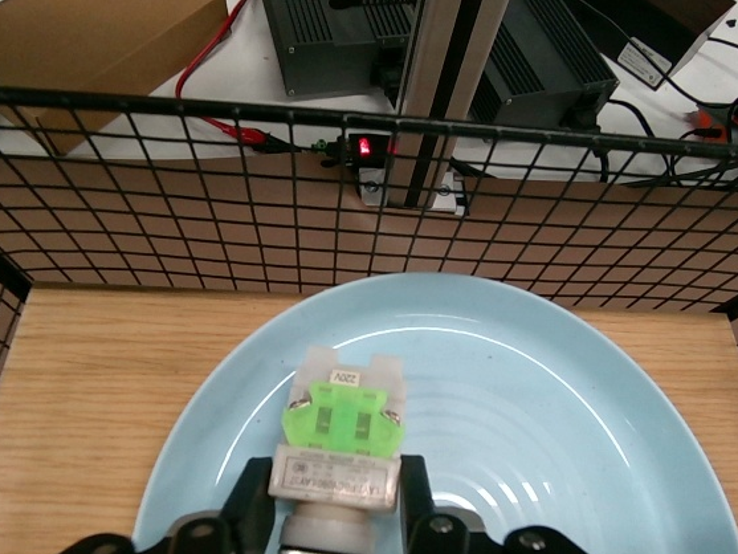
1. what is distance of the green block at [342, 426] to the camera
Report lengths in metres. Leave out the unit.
0.150
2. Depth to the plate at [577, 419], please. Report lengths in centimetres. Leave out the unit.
18.7
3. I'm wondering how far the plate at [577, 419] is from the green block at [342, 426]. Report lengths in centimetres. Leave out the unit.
9.3
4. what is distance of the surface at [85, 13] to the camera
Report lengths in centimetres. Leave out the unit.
44.0
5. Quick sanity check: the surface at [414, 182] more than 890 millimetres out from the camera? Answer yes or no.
no
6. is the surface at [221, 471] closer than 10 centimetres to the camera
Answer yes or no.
no
